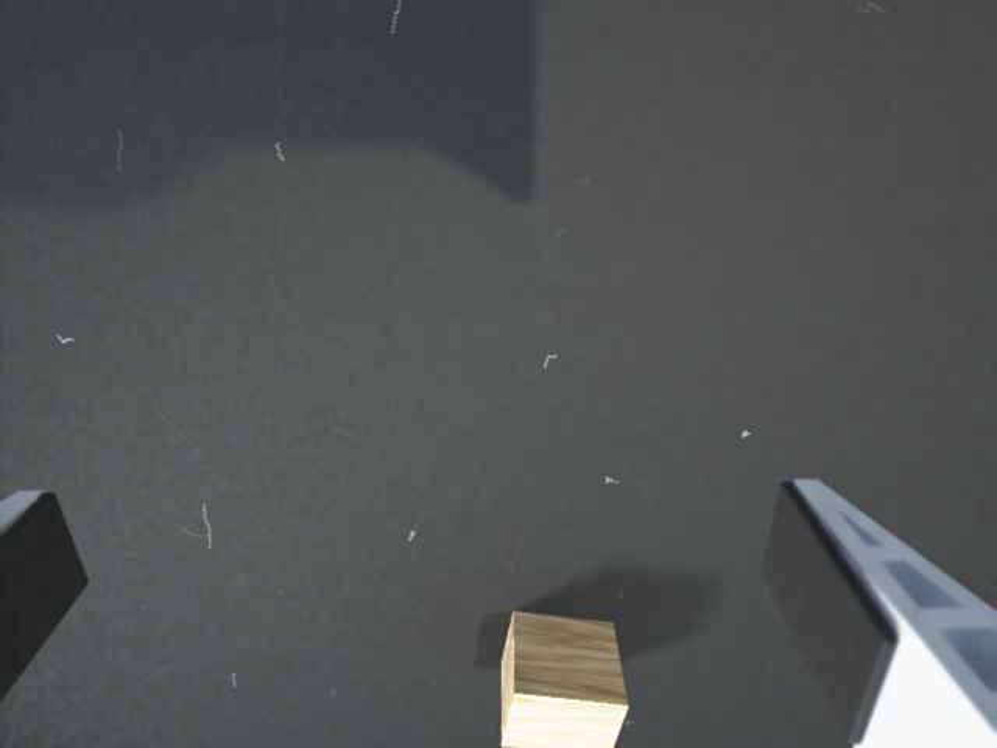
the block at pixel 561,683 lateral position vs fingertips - Right 33 mm
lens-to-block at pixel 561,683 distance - 231 mm
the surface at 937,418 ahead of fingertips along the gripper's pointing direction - 112 mm
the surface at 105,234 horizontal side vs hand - Left
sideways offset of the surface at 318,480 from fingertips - Left 50 mm
